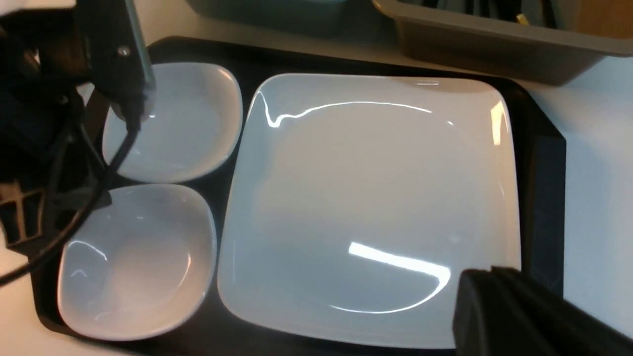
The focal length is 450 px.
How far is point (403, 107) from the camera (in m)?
0.42
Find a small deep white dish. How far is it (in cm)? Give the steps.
Position in the image: (137, 268)
Edges: (61, 262), (215, 262)
Span in pixels = 215 − 61 = 154 px
Real span ≈ 12.2 cm
Distance from the camera = focal length × real span ÷ span in pixels = 450 × 12.2 ÷ 154 = 35.6 cm
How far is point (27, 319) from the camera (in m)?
0.38
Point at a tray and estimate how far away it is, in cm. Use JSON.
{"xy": [214, 334], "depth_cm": 35.8}
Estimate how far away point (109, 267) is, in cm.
38.0
